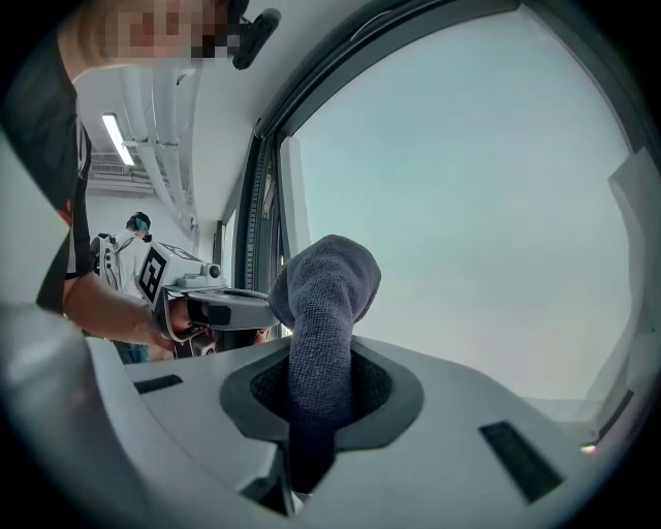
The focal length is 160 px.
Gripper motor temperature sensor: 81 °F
**Say which is more distant from the camera: the pale pane @ (466, 206) or pixel (343, 361).**
the pale pane @ (466, 206)

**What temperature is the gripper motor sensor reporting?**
The gripper motor sensor is reporting 81 °F.

**What's the distance to pixel (296, 330) from the camera position?**
7.9 centimetres

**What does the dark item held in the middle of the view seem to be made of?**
Soft, fuzzy fabric

**Tell me how far into the scene the cloth @ (322, 301) sits, measured from the camera.**
8.7 centimetres

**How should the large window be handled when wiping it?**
Wipe it with gentle, even pressure and avoid knocking anything hard against the glass.

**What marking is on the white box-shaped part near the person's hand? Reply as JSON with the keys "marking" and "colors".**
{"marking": "square fiducial-style tag", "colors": ["black", "white"]}

